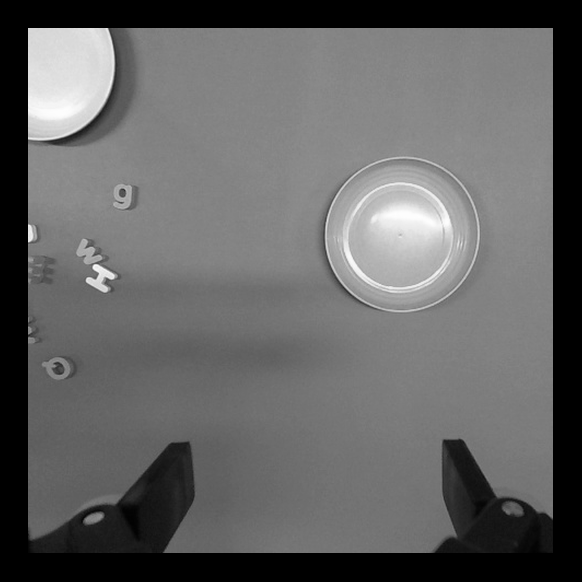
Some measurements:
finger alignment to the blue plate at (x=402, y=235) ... Right by 8.9cm; up by 8.8cm
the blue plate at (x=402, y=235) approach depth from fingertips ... 40.8cm
